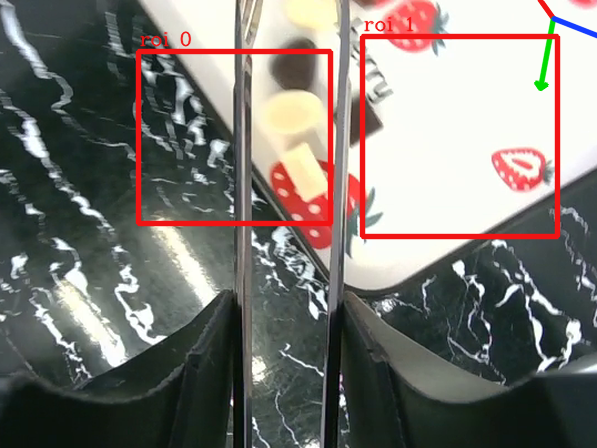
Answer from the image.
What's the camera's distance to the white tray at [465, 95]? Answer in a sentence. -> Its depth is about 11.7 in.
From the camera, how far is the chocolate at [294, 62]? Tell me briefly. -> Around 11.4 in.
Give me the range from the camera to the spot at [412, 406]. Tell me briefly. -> Maybe 2.4 in.
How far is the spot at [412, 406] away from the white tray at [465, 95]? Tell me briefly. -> Estimated: 10.9 in.
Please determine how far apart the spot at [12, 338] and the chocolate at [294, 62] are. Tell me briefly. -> Somewhere around 12.7 in.
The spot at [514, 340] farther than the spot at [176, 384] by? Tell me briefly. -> Roughly 10.8 in.
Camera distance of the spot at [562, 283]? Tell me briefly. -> Roughly 13.1 in.
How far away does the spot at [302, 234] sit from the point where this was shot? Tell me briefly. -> Close to 12.3 in.
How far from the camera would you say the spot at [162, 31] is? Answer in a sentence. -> Its depth is about 11.2 in.
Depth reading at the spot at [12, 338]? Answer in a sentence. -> That's 14.2 in.
